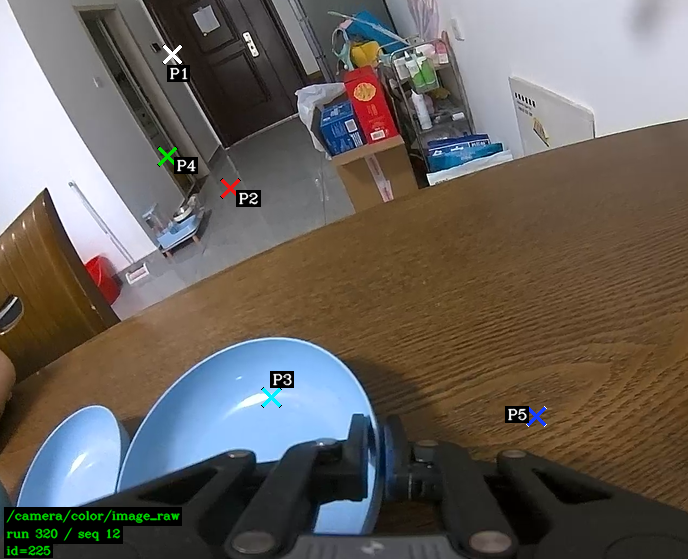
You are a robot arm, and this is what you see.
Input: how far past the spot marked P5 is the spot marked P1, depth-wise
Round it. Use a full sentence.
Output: Compared with the spot marked P5, the spot marked P1 is farther from the lens by 11ft.
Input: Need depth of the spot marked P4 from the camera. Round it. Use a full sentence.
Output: The distance between the lens and the spot marked P4 is 11ft.
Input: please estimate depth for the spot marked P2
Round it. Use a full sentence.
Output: The estimated depth of the spot marked P2 from the camera is 10ft.
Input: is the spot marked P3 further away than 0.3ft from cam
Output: Yep
